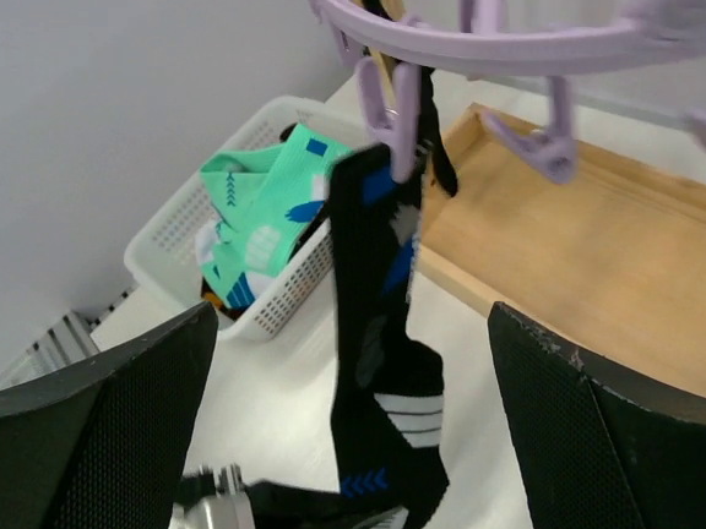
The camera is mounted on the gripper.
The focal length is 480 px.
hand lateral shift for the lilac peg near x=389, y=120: Right 1.7 cm.
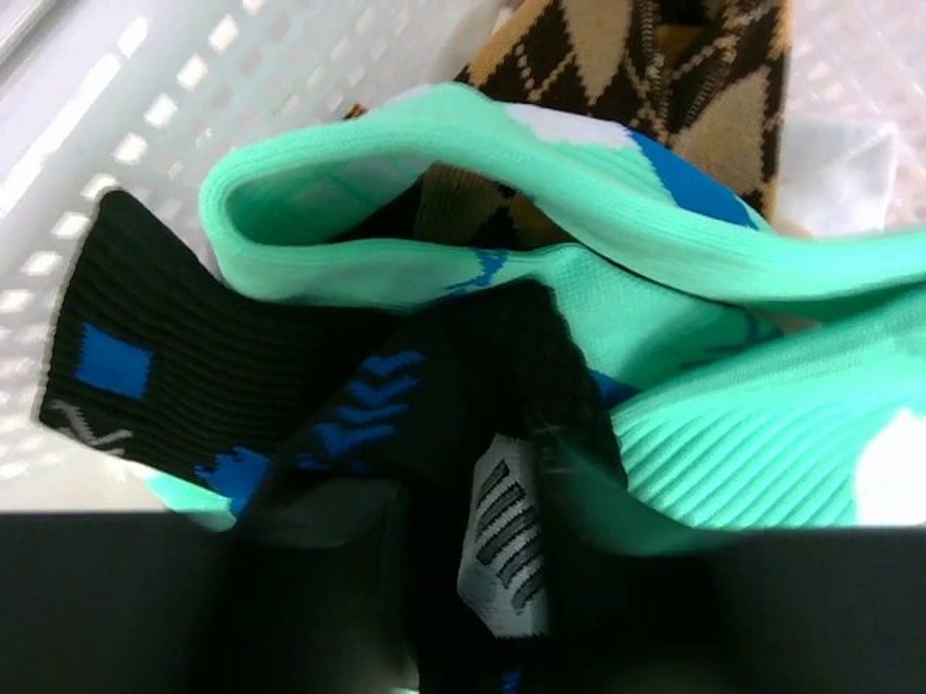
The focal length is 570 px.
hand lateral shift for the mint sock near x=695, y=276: Right 4.4 cm.
